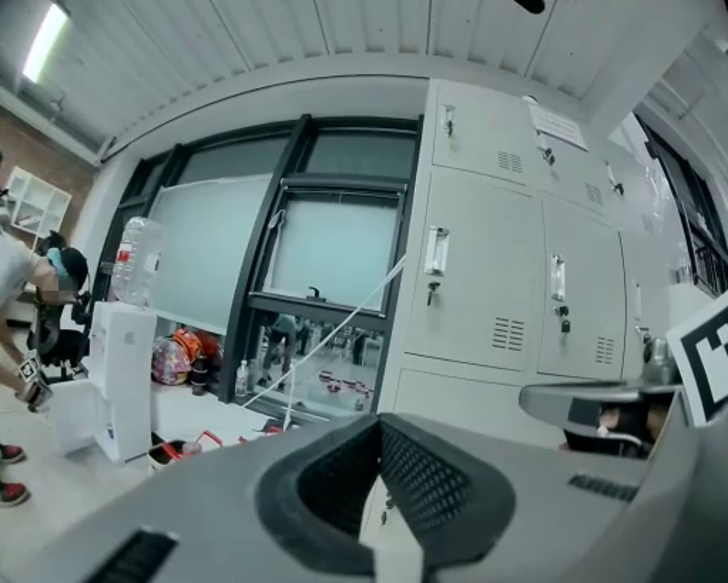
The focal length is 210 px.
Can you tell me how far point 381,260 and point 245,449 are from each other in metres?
1.23

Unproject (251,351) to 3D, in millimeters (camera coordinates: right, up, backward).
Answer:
(-754, -388, -1313)

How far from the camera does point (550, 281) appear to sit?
38.7cm

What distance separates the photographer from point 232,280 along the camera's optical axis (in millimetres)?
1376

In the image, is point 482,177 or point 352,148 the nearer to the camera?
point 482,177

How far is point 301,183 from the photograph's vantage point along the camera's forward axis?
136.5cm

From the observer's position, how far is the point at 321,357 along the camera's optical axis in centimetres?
130.3

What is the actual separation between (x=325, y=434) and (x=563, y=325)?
0.50m

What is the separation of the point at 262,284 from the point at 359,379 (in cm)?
86.0

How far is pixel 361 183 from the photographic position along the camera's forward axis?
4.257ft

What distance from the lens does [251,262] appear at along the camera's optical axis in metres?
1.26

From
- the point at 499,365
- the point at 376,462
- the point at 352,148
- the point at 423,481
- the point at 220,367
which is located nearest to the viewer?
the point at 423,481

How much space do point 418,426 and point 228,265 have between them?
1670 millimetres

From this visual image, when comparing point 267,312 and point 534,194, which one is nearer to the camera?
point 534,194

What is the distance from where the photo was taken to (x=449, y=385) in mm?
375

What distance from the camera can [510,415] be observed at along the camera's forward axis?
1.118 feet

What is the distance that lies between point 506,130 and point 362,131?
144.9 cm

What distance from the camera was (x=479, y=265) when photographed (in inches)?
16.40

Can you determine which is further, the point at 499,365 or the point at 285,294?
the point at 285,294

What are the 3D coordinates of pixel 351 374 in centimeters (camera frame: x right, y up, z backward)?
(-8.2, -50.9, -126.2)

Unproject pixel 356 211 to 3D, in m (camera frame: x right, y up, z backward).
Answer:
(-0.048, 0.515, -1.353)

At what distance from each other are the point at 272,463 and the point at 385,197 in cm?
143.1

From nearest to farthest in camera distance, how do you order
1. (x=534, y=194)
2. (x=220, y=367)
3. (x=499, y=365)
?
(x=499, y=365), (x=534, y=194), (x=220, y=367)
